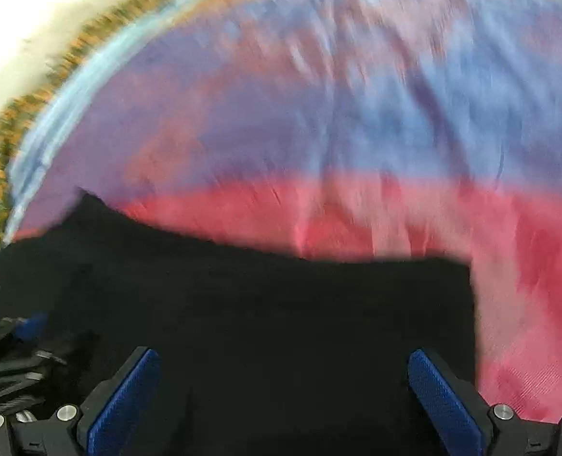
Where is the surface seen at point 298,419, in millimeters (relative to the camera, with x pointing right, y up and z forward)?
(9, -93, 122)

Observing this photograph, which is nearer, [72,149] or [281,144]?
[281,144]

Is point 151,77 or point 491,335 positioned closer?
point 491,335

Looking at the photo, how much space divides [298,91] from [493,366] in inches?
11.09

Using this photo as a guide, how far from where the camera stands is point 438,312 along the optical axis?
13.1 centimetres

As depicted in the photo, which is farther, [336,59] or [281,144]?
[336,59]

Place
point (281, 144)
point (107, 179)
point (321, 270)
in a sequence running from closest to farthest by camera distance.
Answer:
point (321, 270) < point (281, 144) < point (107, 179)

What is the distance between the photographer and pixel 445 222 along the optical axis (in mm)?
156

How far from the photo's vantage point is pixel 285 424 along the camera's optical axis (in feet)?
0.40

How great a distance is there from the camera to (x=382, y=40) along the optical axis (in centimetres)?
27.9

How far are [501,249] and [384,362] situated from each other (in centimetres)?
9.3

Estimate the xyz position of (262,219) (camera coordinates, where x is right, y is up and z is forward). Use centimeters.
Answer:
(-1.3, 0.6, 20.5)

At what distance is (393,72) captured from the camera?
0.796 ft

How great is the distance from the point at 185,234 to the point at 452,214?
0.19 meters

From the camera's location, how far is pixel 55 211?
38.6 centimetres

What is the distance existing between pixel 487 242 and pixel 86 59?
1.21 m

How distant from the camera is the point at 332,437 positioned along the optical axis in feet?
0.36

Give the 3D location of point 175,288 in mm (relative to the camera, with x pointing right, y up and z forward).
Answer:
(-72, -40, 188)

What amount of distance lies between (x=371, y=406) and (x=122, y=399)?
107 mm

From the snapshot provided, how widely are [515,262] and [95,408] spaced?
199 mm

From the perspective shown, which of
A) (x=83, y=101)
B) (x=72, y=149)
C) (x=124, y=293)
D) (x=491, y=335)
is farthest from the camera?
(x=83, y=101)

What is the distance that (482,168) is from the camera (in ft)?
0.53

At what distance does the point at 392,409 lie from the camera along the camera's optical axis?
111mm
